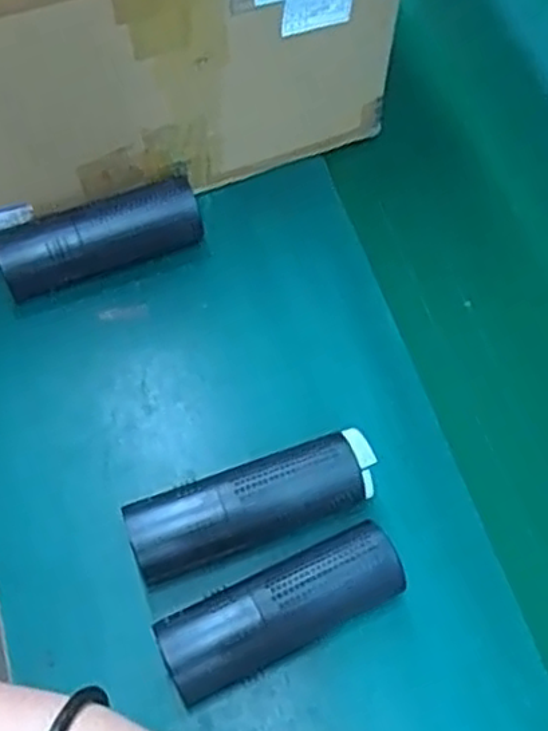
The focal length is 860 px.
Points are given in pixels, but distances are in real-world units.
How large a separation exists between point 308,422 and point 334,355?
0.060 m

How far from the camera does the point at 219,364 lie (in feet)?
2.228

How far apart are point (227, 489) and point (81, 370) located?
6.78 inches

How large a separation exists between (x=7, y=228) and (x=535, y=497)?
475mm

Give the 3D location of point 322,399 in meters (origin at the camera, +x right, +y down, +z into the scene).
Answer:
(0.037, 0.026, 0.655)

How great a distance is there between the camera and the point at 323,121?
737mm

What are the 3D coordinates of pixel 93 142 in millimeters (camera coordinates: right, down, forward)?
(-138, -170, 667)

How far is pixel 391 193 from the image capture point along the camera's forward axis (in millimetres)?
750

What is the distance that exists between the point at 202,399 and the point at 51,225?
186mm

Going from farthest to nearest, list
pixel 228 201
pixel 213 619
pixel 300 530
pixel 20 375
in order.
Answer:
pixel 228 201 → pixel 20 375 → pixel 300 530 → pixel 213 619

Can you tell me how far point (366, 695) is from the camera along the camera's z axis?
1.865ft

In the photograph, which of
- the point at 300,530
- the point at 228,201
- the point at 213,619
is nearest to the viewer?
the point at 213,619

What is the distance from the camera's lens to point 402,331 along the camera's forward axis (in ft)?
2.309

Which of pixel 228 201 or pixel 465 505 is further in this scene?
pixel 228 201

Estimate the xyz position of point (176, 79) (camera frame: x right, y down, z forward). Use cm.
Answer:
(-7.2, -21.2, 64.7)

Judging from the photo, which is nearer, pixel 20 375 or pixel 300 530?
pixel 300 530

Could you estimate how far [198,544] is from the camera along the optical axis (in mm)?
575

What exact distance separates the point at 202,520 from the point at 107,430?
0.121 metres

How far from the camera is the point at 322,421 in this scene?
0.645 metres

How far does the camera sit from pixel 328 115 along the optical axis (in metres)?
0.734

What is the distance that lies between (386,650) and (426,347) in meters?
0.248

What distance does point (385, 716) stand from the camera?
0.563 metres

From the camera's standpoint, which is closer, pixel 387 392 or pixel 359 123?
pixel 387 392
